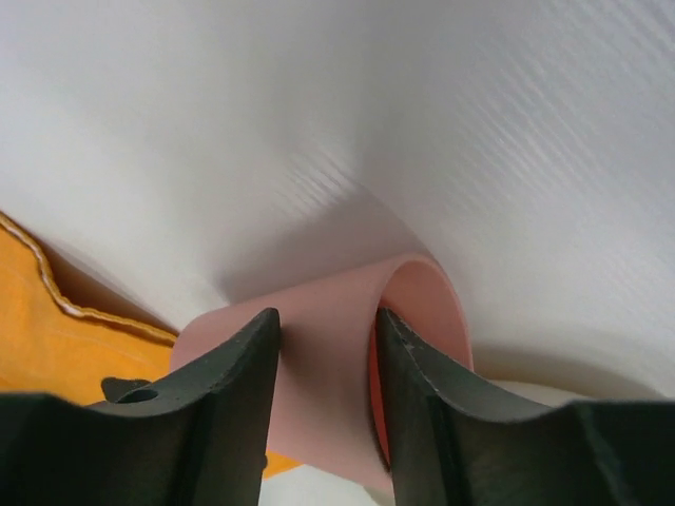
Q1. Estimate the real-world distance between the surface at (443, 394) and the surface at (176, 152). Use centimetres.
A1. 15.4 cm.

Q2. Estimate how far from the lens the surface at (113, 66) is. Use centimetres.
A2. 16.0 cm.

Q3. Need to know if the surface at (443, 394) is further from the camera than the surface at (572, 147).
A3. No.

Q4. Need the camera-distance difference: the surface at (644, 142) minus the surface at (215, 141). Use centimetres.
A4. -4.6 cm.

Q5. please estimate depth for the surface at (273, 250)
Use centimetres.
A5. 19.8 cm.

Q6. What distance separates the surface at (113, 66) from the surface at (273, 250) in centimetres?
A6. 9.9 cm.

